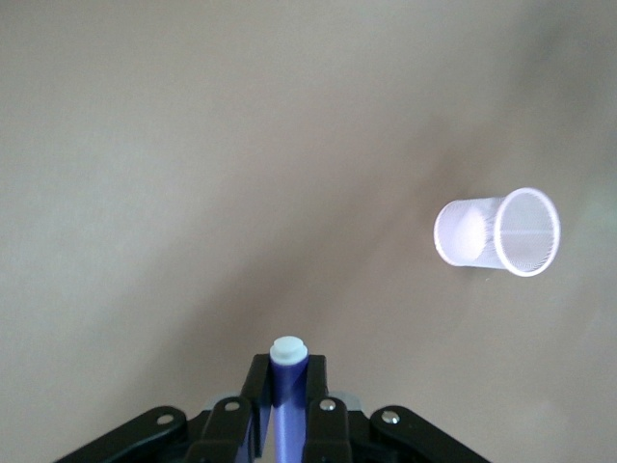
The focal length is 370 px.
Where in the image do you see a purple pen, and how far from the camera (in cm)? (287, 390), 14.3 centimeters
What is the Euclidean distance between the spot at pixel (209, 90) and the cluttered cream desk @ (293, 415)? I don't see a cluttered cream desk.
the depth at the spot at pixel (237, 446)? The depth is 9.2 centimeters.
